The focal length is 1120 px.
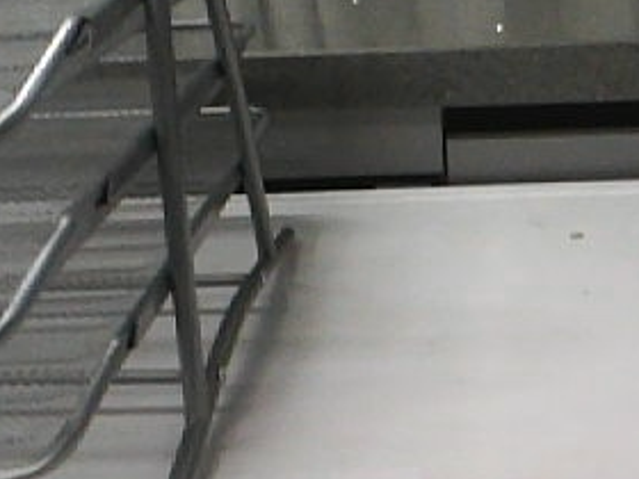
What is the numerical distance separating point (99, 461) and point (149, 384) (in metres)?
0.058

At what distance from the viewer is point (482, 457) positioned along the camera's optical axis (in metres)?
0.469

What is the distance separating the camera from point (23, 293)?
0.384 metres

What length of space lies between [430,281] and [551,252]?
0.077 m

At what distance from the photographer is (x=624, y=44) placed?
27.63 inches

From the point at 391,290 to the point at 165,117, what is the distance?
7.90 inches

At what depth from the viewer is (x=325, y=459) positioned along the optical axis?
0.480m

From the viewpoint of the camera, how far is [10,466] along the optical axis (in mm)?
417

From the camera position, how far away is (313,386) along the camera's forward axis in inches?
21.16

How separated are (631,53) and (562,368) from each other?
263 millimetres

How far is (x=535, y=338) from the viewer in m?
0.560

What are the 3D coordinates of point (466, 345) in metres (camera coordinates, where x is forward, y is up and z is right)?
(0.560, -0.053, 0.074)

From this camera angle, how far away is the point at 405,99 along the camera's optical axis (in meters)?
0.736

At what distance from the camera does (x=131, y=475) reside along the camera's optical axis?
48.6 centimetres

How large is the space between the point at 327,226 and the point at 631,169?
211 mm

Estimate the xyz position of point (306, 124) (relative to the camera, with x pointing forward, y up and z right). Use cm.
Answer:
(75.6, 7.6, -0.8)

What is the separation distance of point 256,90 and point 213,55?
16.9 centimetres

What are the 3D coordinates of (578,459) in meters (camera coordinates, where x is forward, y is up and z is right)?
(0.459, -0.092, 0.108)
